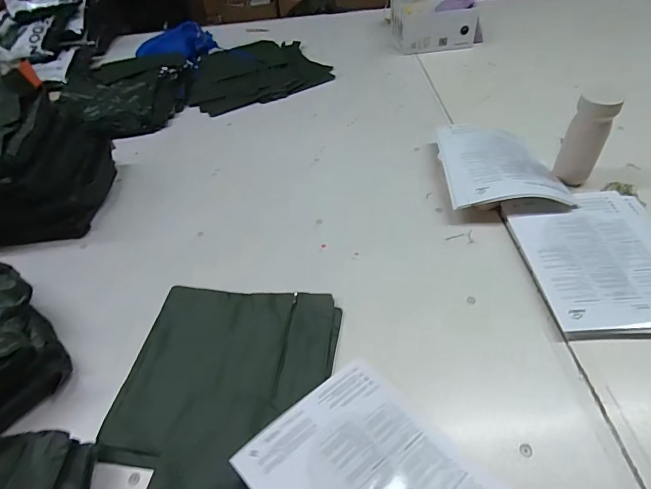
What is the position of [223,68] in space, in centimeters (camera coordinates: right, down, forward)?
(-34.9, -60.0, 134.7)

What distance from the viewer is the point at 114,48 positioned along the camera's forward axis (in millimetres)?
1672

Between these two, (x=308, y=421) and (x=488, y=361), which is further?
(x=488, y=361)

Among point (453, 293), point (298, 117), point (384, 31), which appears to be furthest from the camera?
point (384, 31)

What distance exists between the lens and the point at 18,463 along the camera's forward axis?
1.570 feet

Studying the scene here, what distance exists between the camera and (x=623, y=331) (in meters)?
0.555

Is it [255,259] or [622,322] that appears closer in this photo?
[622,322]

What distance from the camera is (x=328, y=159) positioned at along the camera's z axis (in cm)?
95.9

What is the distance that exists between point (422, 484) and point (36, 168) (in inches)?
33.76

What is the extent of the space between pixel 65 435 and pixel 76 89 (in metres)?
1.118

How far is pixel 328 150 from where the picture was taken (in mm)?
983

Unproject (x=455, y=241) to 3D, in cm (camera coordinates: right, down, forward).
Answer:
(23.8, -0.5, 72.3)

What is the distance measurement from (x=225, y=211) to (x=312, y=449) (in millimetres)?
540

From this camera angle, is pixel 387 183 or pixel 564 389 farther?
pixel 387 183

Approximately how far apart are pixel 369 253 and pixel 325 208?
15.7cm

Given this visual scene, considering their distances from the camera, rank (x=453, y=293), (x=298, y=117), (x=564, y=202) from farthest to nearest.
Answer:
(x=298, y=117) > (x=564, y=202) > (x=453, y=293)

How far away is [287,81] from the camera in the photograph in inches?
48.88

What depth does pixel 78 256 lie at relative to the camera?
2.560 feet

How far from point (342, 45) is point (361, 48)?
8.3 cm

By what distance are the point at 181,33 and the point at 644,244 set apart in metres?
1.528

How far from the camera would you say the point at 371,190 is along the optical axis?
0.850 meters

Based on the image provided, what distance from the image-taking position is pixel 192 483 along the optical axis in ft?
1.583

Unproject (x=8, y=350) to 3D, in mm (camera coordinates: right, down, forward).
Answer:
(-426, 142, 531)
